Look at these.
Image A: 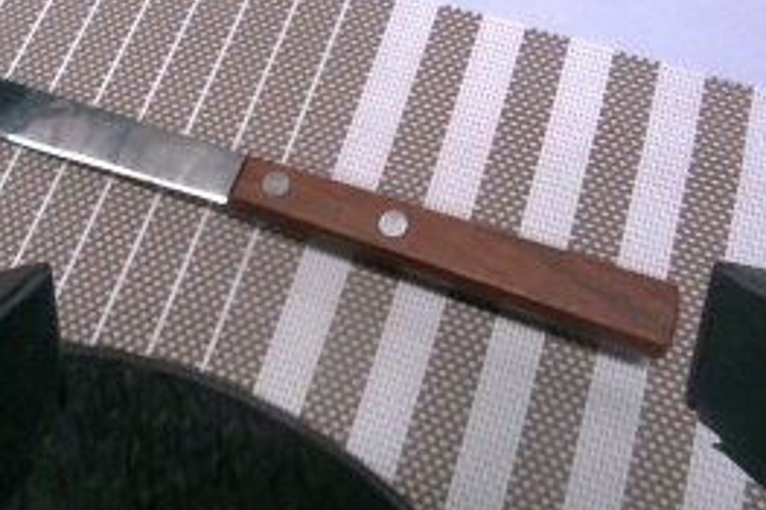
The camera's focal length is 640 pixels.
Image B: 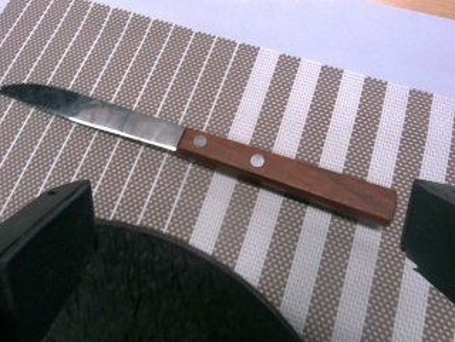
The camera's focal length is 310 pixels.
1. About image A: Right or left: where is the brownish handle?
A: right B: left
A
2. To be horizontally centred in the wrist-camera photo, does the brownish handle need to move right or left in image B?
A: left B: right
A
